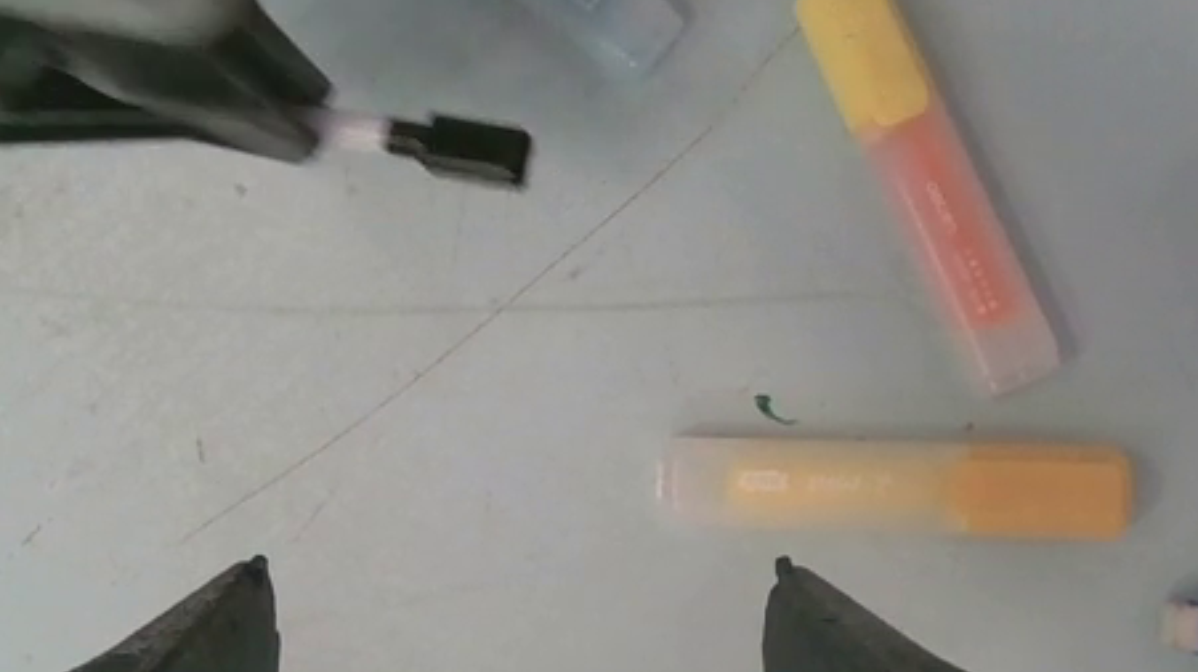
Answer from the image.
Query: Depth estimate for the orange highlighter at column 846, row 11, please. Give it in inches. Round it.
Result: Around 11 in.
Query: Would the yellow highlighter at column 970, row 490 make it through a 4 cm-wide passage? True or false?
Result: true
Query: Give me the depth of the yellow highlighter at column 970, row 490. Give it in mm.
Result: The depth is 285 mm.
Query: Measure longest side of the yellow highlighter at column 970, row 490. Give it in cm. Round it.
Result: I'd guess 12 cm.
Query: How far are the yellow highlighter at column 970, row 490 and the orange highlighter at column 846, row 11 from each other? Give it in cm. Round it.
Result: Roughly 13 cm in a straight line.
